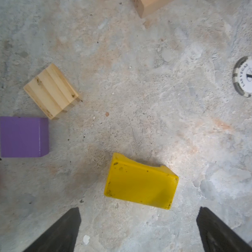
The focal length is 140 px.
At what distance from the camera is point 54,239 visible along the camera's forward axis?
0.07 metres

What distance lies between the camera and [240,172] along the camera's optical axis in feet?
0.49

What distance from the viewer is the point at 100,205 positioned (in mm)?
139

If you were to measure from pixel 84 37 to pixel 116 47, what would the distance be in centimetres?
2.8

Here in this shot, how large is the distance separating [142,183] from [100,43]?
12.2 centimetres

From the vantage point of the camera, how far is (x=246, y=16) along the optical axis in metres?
0.14

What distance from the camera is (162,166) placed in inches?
5.17

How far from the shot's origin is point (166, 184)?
11.3 centimetres

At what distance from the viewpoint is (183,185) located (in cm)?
14.5

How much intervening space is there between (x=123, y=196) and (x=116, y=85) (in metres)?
0.09

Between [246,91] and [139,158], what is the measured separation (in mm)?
135

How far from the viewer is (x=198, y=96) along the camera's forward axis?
5.62 inches

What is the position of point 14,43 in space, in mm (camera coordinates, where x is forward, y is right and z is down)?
(131, -91, -64)

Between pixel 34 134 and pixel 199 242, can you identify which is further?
pixel 199 242

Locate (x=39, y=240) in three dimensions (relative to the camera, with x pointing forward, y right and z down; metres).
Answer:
(0.066, -0.039, 0.049)
